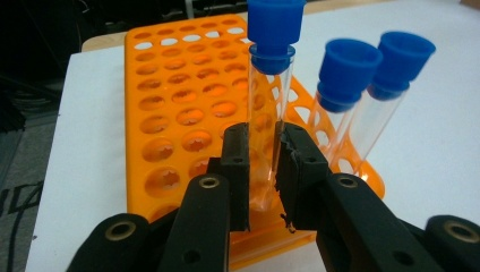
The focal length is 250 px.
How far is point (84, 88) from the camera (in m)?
0.27
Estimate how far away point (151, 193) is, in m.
0.12
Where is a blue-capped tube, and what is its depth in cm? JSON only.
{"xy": [406, 50], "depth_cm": 8.0}
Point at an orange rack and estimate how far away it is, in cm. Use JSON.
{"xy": [187, 54], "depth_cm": 21.5}
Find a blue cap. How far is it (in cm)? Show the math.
Pixel: (352, 59)
Endpoints: (339, 111), (356, 40)
Apparent span = √((356 - 339)² + (111 - 40)²) = 73 px
True span ≈ 2.2 cm
Depth = focal length × true span / apparent span = 250 × 2.2 / 73 = 7.5 cm
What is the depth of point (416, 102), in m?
0.24
